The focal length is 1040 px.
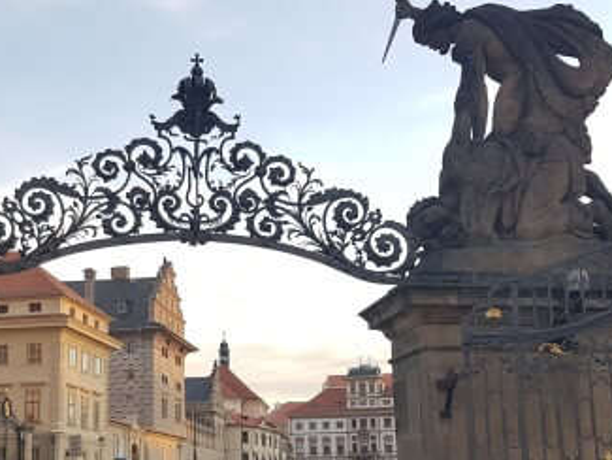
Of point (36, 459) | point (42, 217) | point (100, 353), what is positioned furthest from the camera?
point (100, 353)

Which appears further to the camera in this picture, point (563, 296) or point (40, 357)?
point (40, 357)

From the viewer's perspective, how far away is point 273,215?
27.3 ft

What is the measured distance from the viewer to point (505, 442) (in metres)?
7.91

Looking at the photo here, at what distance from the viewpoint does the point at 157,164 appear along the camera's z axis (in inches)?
326

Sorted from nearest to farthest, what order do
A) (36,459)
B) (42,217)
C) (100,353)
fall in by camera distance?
1. (42,217)
2. (36,459)
3. (100,353)

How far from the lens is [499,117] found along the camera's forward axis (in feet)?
30.4

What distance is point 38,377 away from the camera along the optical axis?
64535mm

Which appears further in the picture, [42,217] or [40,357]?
[40,357]

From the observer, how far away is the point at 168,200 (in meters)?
8.26

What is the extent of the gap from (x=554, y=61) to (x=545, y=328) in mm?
2703

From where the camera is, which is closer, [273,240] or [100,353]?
[273,240]

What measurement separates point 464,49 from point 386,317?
2.43 metres

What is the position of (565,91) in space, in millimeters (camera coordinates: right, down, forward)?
(2219, -1185, 9347)

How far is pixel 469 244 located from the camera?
8.81m

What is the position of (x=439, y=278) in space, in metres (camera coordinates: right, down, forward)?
(1.06, 0.39, 8.45)

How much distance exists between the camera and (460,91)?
30.7 feet

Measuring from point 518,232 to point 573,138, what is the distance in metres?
1.02

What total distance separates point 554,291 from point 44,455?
194 feet

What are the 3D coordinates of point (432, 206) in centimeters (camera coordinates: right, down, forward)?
(106, -19, 902)

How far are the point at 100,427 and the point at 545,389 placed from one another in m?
68.8

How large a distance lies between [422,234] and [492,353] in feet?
3.84

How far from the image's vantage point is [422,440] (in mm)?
8305
